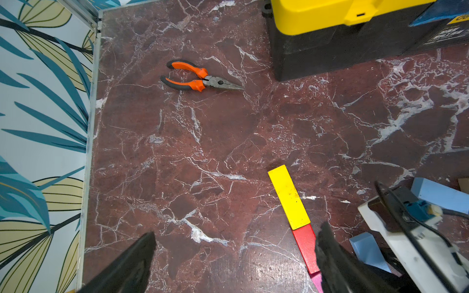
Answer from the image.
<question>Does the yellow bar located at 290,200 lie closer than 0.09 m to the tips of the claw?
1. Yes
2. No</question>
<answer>2.</answer>
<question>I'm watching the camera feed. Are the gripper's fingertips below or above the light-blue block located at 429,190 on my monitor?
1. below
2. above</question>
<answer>1.</answer>
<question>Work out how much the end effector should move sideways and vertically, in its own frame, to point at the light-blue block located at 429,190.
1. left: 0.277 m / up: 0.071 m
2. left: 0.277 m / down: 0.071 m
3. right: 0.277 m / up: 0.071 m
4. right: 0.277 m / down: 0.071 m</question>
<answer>4.</answer>
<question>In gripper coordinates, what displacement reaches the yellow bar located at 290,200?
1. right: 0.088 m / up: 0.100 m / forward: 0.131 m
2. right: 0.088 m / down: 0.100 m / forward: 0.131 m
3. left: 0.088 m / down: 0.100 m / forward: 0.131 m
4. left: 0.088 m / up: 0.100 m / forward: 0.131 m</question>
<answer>2.</answer>
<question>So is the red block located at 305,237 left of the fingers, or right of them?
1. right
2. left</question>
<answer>1.</answer>
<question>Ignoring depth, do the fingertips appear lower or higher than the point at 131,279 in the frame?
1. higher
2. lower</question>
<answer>1.</answer>
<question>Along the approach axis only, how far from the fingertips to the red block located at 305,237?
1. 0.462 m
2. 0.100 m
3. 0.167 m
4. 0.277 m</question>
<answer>2.</answer>
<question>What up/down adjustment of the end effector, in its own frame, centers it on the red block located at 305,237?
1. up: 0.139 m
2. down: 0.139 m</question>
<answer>2.</answer>
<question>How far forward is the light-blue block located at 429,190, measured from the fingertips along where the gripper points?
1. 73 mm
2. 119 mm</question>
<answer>2.</answer>
